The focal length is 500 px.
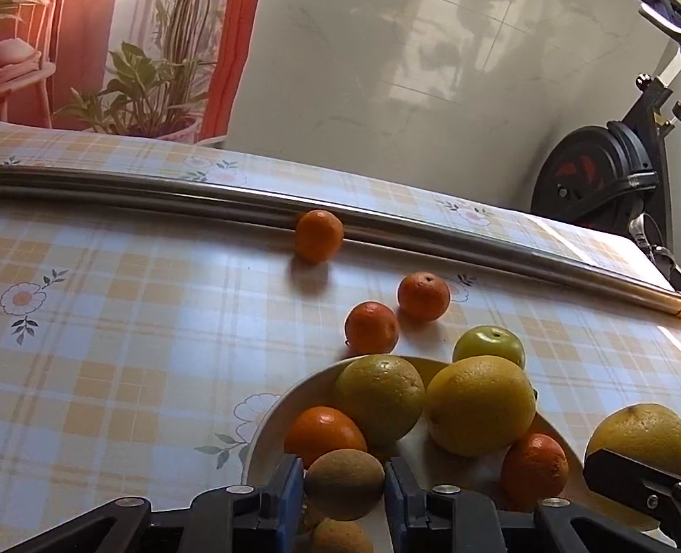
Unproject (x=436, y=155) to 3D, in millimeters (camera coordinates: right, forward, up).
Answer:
(309, 1595, 402)

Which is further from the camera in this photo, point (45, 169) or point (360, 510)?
point (45, 169)

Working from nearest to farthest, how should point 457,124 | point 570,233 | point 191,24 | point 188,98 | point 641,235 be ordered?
point 570,233, point 641,235, point 191,24, point 188,98, point 457,124

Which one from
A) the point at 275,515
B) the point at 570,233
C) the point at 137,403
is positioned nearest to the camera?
the point at 275,515

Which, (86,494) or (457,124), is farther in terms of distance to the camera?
(457,124)

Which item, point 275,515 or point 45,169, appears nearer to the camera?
point 275,515

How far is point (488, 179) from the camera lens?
5.447ft

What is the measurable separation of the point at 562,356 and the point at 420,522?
329 millimetres

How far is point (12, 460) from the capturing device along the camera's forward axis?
0.628 ft

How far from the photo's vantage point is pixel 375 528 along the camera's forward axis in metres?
0.215

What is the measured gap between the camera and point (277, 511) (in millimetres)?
100

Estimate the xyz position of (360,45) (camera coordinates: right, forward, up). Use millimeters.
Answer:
(58, 1347, 673)

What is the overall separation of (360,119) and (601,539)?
151.2 cm

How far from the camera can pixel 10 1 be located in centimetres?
60.9

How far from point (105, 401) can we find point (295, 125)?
4.394 feet

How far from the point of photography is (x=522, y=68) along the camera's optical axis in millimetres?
1420

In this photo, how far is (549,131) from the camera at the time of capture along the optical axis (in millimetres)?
1551

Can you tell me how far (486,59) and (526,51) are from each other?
136 millimetres

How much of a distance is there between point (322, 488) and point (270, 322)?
0.645 ft

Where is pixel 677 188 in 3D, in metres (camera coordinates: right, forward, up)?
(0.997, 1.241, 0.300)

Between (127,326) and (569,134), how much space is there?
1496 mm

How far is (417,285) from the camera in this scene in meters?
0.353

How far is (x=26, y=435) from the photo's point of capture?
20.4 centimetres
